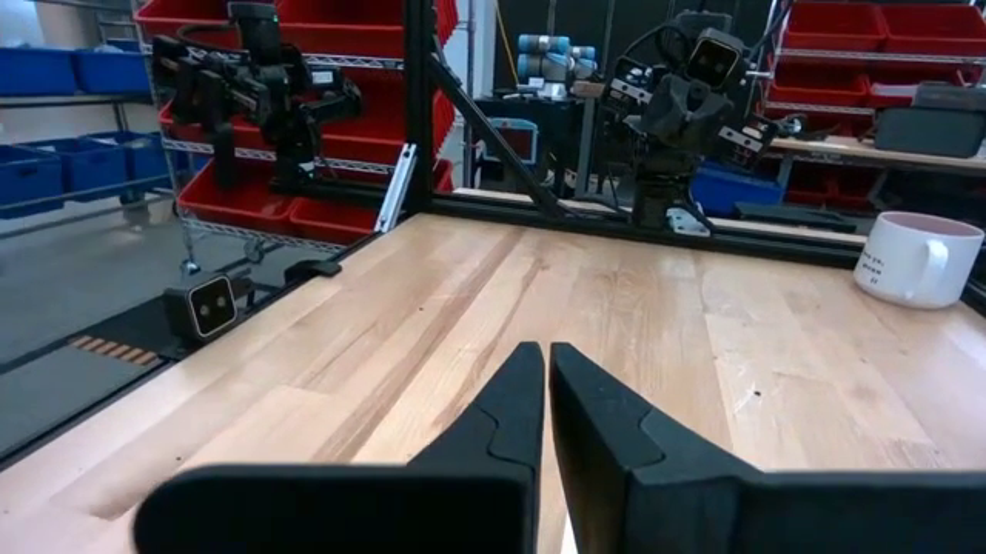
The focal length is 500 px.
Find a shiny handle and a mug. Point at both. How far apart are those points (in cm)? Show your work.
Shiny handle: pixel (935, 246), depth ≈ 51.7 cm
Mug: pixel (912, 271), depth ≈ 54.0 cm
Offset in the image plane ≈ 2.6 cm
Depth offset = 54.0 - 51.7 = 2.3 cm
Straight-line distance = √(offset in the image plane² + depth offset²) = √(2.6² + 2.3²) = 3.5 cm
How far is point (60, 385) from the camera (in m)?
1.749
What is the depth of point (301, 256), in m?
2.912
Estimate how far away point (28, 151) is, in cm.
269.4
